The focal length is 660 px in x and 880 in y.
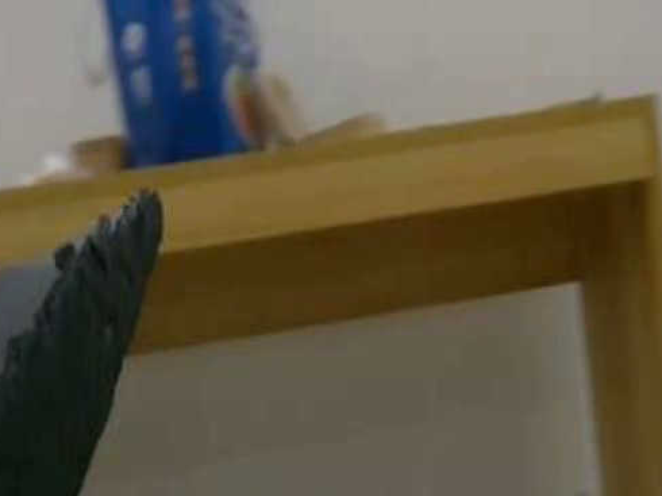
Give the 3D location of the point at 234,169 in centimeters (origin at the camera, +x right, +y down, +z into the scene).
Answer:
(-15.8, -9.8, 110.9)

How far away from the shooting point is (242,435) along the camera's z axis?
1.482 metres

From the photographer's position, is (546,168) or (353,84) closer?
(546,168)

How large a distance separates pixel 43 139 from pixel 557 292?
116.3cm

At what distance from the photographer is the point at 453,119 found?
1447 millimetres

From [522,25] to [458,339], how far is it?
552 mm

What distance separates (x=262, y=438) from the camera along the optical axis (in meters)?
1.481

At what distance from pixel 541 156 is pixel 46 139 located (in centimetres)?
104.6

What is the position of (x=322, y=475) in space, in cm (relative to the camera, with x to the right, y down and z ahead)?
(-1.7, 37.3, 147.1)

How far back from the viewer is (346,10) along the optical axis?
146.3cm

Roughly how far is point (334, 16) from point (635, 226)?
0.729m

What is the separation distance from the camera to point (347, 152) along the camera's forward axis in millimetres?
1108

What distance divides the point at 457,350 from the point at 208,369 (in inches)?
21.75

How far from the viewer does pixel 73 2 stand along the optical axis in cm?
147.7

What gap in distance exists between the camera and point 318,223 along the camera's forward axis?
3.581 ft

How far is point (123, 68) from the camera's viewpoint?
106.3cm

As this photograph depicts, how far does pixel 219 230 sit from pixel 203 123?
0.132 metres

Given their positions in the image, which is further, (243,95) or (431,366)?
(431,366)

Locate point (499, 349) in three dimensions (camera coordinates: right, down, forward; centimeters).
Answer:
(38.0, 17.1, 147.4)

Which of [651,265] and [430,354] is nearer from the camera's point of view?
[651,265]

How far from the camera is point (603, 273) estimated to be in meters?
1.230
